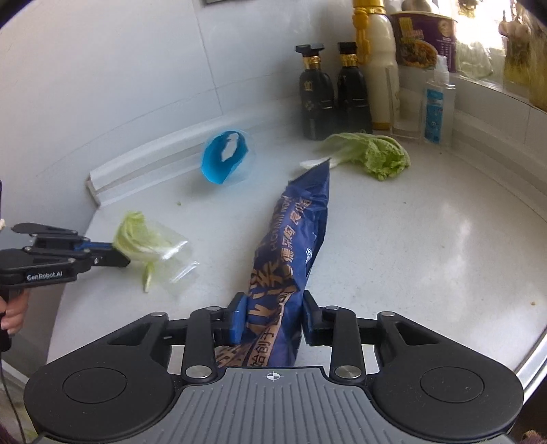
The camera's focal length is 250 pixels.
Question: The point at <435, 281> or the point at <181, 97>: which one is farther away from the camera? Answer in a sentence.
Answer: The more distant is the point at <181, 97>.

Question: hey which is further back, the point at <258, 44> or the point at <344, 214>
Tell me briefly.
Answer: The point at <258, 44>, by depth.

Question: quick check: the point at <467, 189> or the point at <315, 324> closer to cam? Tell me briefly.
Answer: The point at <315, 324>, it seems.

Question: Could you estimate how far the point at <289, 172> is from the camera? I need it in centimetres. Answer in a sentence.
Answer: It's 30.3 centimeters away.

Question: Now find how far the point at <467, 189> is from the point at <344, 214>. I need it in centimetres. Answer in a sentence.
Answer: I'd say 15.7 centimeters.

